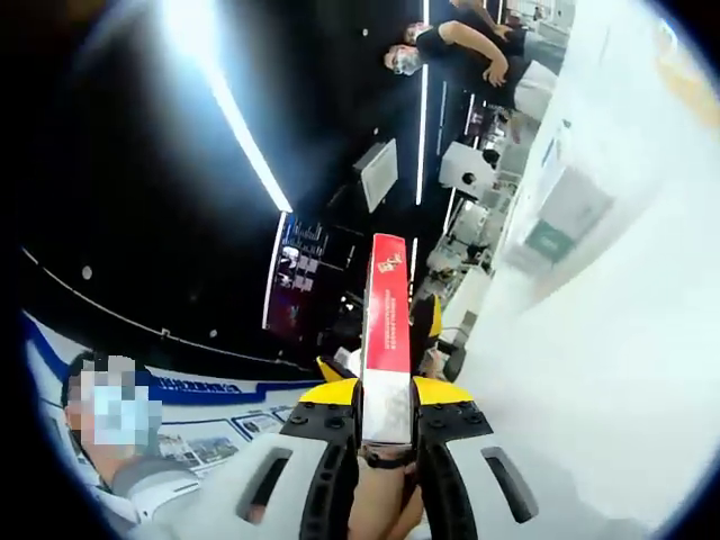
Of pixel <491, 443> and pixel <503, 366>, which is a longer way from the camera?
pixel <503, 366>
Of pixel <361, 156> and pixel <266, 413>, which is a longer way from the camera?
pixel <361, 156>
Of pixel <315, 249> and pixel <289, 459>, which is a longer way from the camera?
pixel <315, 249>
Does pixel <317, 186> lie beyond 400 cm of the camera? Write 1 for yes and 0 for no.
0
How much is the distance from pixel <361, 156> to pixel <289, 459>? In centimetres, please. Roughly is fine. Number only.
355
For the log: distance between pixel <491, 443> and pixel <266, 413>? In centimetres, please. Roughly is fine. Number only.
263
